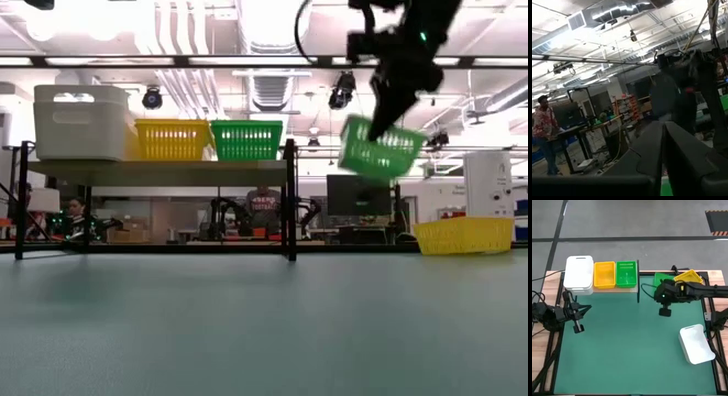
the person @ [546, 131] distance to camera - 4.24 metres.
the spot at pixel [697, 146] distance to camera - 0.08 metres.
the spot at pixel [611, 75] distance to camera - 5.34 metres.
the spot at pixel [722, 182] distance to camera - 0.05 metres.
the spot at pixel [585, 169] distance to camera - 4.17 metres.
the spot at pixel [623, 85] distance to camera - 5.30 metres.
